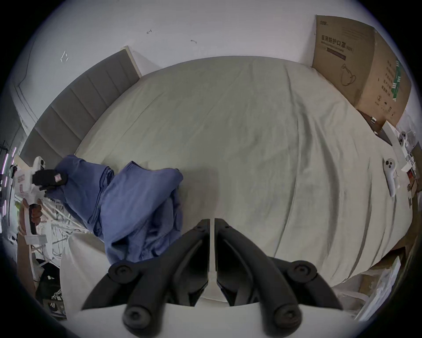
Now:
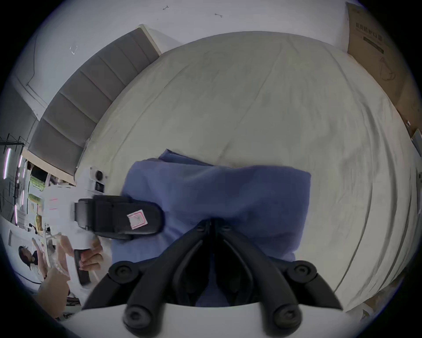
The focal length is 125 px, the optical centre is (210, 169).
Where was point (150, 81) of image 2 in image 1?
[130, 105]
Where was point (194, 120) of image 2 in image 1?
[159, 140]
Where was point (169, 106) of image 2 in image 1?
[143, 129]
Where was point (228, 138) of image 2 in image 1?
[178, 152]
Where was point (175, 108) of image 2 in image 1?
[147, 132]
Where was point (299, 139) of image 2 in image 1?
[226, 148]
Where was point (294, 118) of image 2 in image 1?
[226, 134]
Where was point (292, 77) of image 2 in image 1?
[235, 101]
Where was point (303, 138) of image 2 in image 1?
[229, 147]
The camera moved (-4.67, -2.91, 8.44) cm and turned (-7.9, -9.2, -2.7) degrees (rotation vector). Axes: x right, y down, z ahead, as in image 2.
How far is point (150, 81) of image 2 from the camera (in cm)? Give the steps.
Match in image 1: (130, 105)
Lens distortion: too large to triangulate
Depth ≈ 37.7 cm
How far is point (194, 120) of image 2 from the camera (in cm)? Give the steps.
Match in image 1: (159, 140)
Lens distortion: too large to triangulate
Depth ≈ 19.7 cm
